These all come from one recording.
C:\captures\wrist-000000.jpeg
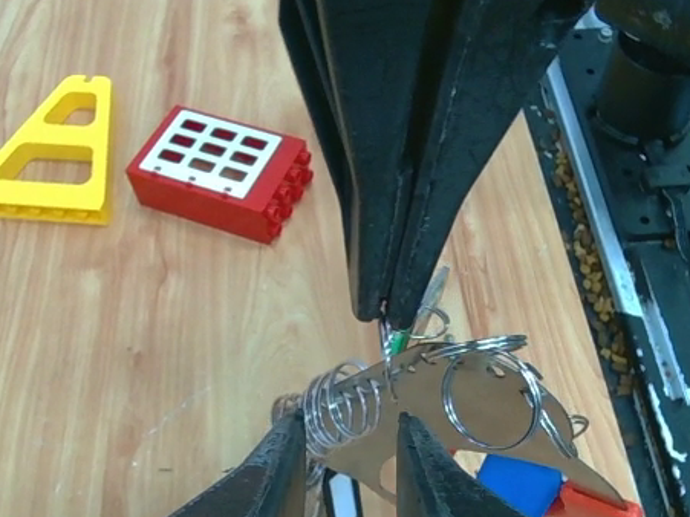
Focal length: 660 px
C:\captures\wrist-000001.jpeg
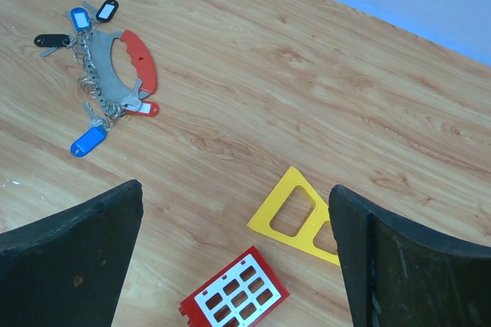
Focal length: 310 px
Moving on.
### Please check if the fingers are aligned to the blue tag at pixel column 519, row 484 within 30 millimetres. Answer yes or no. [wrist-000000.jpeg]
no

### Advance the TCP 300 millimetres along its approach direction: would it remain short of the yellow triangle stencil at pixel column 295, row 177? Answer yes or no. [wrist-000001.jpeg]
no

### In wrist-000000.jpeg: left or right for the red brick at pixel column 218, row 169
left

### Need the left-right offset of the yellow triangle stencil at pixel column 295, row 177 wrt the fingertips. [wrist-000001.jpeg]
right 65 millimetres

